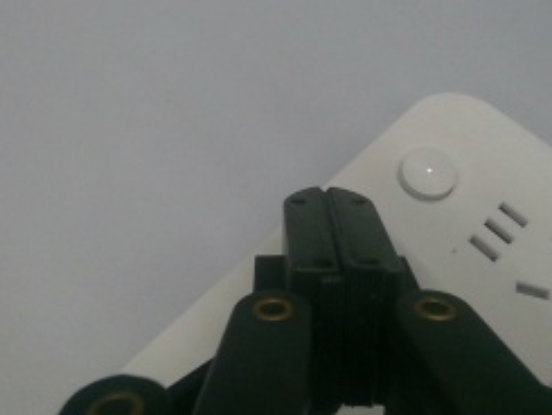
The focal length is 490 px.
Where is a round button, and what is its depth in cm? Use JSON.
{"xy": [429, 174], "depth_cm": 12.4}
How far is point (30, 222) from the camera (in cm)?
15.2
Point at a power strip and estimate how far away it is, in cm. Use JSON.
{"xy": [517, 242], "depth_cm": 11.8}
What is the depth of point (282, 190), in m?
0.16
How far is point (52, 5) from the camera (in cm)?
19.3
